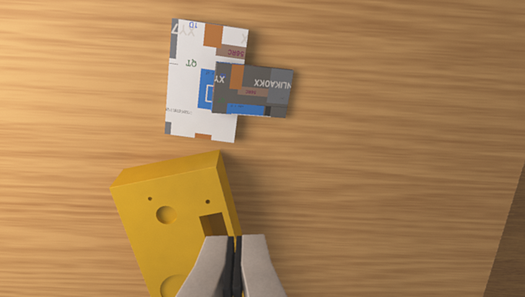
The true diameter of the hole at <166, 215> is 24 millimeters.
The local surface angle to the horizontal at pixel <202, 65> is 0°.
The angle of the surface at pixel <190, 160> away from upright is 0°.
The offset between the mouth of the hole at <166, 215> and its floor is 7 millimeters.
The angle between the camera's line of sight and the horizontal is 69°.
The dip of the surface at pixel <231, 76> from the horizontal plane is 13°.
